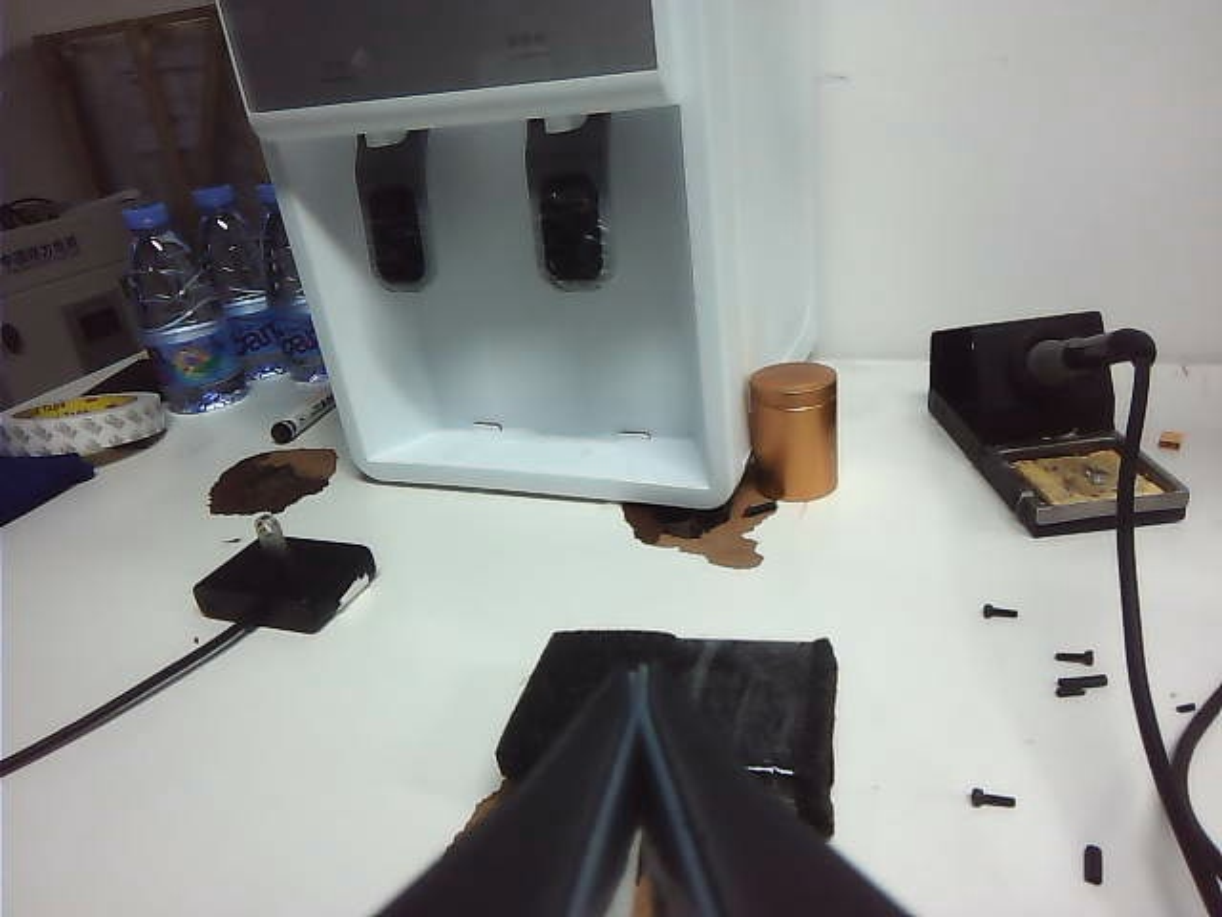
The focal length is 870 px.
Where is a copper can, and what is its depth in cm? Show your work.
Position in the image: (791, 392)
Edge pixels: (792, 363), (792, 499)
Apparent span = 499 - 363 = 136 px
True span ≈ 7.4 cm
Depth = focal length × true span / apparent span = 870 × 7.4 / 136 = 47.3 cm
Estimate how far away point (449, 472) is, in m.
0.519
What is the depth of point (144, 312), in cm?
68.8
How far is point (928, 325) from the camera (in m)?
0.654
